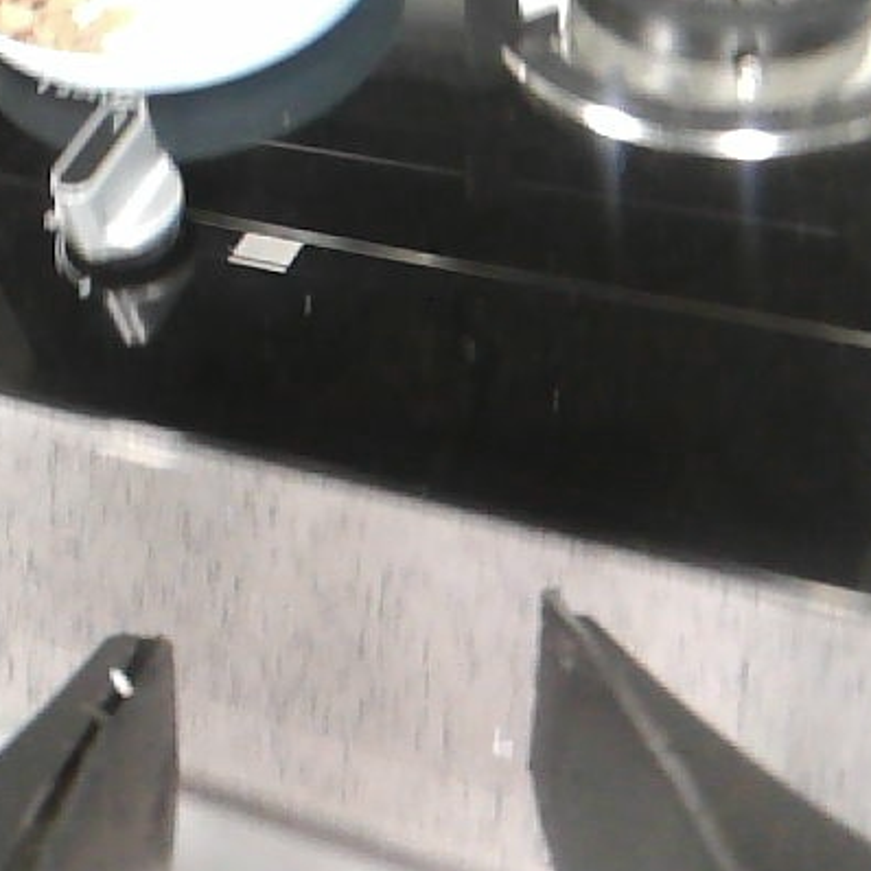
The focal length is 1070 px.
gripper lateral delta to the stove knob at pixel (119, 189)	7.0 cm left
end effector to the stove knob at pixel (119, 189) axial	23.9 cm
